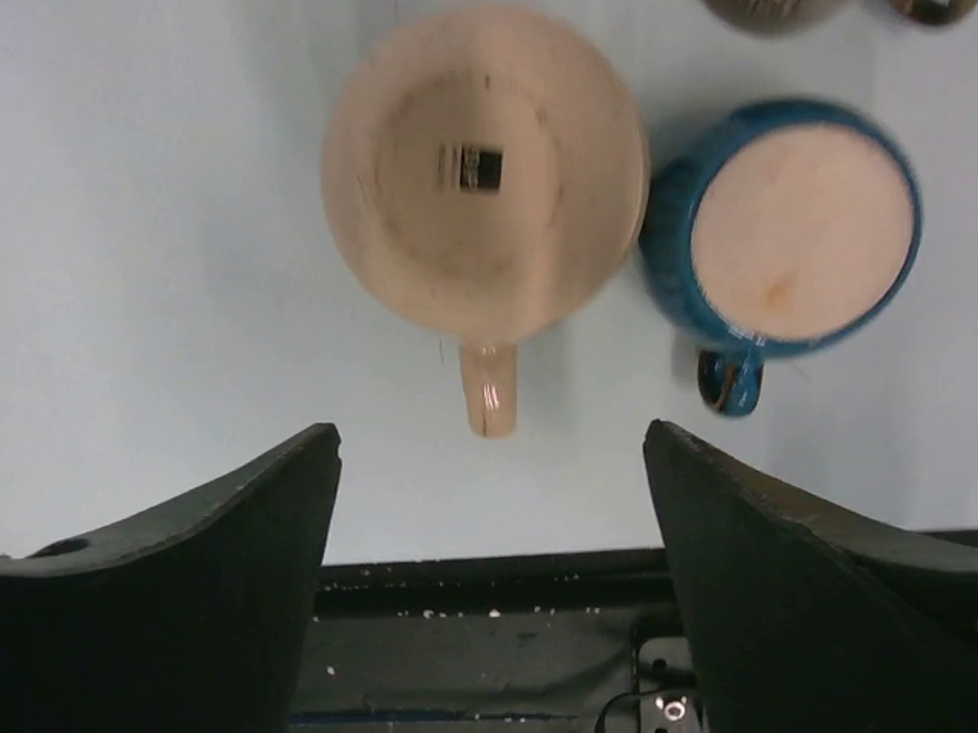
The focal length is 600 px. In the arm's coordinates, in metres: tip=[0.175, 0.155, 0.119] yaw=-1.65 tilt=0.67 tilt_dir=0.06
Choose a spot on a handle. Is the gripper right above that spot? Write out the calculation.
Handle: at (486, 365)
Going straight down, the gripper lands at: (508, 389)
Error right in the picture ~ -0.007 m
Error up in the picture ~ 0.009 m
Picture right, in the arm's axes = (cos(yaw), sin(yaw)) = (cos(-1.65), sin(-1.65)) = (-0.079, -0.997)
Picture up, in the arm's axes = (-sin(yaw), cos(yaw)) = (0.997, -0.079)
Move = error right * picture right + error up * picture up = -0.007 * (-0.079, -0.997) + 0.009 * (0.997, -0.079) = (0.010, 0.006) m
New position = tip + move = (0.175, 0.155) + (0.010, 0.006) = (0.185, 0.161) m
Distance to move = sqrt(0.010**2 + 0.006**2) = 0.012 m
Lined up (within 0.02 m)? 0.012 < 0.02, so yes
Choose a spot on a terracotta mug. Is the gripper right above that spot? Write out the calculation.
Terracotta mug: at (486, 148)
Going straight down, the gripper lands at: (508, 389)
Error right in the picture ~ -0.003 m
Error up in the picture ~ 0.070 m
Picture right, in the arm's axes = (cos(yaw), sin(yaw)) = (cos(-1.65), sin(-1.65)) = (-0.079, -0.997)
Picture up, in the arm's axes = (-sin(yaw), cos(yaw)) = (0.997, -0.079)
Move = error right * picture right + error up * picture up = -0.003 * (-0.079, -0.997) + 0.070 * (0.997, -0.079) = (0.070, -0.003) m
New position = tip + move = (0.175, 0.155) + (0.070, -0.003) = (0.245, 0.152) m
Distance to move = sqrt(0.070**2 + (-0.003)**2) = 0.070 m
Lined up (within 0.02 m)? 0.070 >= 0.02, so no
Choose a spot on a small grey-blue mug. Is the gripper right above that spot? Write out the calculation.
Small grey-blue mug: at (735, 355)
Going straight down, the gripper lands at: (508, 389)
Error right in the picture ~ 0.073 m
Error up in the picture ~ 0.011 m
Picture right, in the arm's axes = (cos(yaw), sin(yaw)) = (cos(-1.65), sin(-1.65)) = (-0.079, -0.997)
Picture up, in the arm's axes = (-sin(yaw), cos(yaw)) = (0.997, -0.079)
Move = error right * picture right + error up * picture up = 0.073 * (-0.079, -0.997) + 0.011 * (0.997, -0.079) = (0.005, -0.074) m
New position = tip + move = (0.175, 0.155) + (0.005, -0.074) = (0.180, 0.081) m
Distance to move = sqrt(0.005**2 + (-0.074)**2) = 0.074 m
Lined up (within 0.02 m)? 0.074 >= 0.02, so no
